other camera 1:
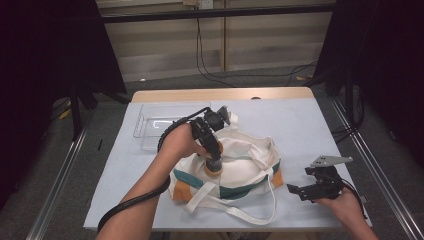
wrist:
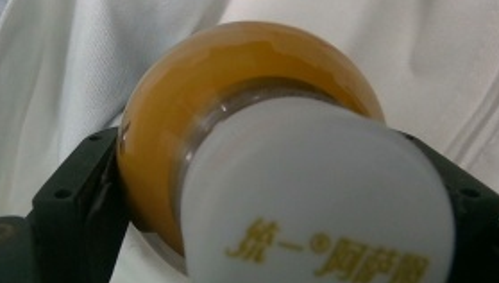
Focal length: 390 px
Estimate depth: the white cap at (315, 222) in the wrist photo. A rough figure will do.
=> 5 centimeters
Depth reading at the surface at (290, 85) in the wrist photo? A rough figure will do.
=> 8 centimeters
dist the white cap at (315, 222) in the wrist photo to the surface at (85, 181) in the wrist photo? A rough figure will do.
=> 5 centimeters
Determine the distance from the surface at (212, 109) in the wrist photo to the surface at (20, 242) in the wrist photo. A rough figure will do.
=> 4 centimeters
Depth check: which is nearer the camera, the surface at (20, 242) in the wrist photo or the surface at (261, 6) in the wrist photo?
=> The surface at (20, 242) in the wrist photo
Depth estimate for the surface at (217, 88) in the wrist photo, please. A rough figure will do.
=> 7 centimeters
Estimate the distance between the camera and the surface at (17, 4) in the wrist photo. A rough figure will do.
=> 12 centimeters
